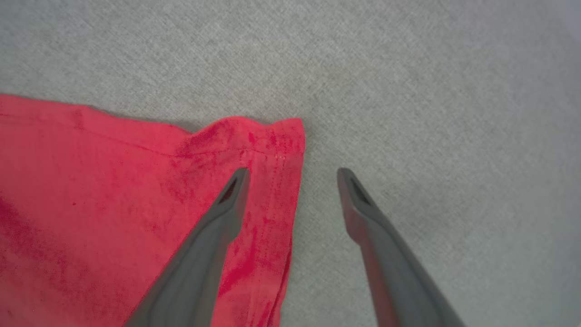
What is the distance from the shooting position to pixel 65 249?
139 millimetres

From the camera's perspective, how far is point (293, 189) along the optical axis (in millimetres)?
140

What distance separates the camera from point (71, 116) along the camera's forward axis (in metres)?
0.12

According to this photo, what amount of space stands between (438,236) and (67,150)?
25.6 centimetres

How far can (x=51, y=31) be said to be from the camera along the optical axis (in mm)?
120

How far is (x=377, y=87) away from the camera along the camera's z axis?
142 mm

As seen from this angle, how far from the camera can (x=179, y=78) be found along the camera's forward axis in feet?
0.42

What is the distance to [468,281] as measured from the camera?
6.87 inches

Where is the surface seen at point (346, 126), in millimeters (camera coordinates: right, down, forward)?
(37, -22, 143)

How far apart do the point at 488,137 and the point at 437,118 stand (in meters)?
0.05

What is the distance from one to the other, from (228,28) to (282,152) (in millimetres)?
79

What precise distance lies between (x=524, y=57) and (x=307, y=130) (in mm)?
177

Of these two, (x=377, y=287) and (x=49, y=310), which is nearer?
(x=377, y=287)

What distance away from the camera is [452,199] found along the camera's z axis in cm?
16.0

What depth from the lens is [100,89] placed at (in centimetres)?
12.6

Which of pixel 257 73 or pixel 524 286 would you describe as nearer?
pixel 257 73

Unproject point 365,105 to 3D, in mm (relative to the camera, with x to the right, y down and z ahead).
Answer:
(50, -35, 143)

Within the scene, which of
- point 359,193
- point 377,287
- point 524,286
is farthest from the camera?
point 524,286

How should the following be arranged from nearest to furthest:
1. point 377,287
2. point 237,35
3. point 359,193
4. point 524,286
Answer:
point 377,287 → point 359,193 → point 237,35 → point 524,286

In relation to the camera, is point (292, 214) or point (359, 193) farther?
point (292, 214)

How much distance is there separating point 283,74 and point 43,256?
198 millimetres

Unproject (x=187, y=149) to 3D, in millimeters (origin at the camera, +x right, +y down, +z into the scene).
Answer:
(-62, -7, 135)

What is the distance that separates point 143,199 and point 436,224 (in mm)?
203
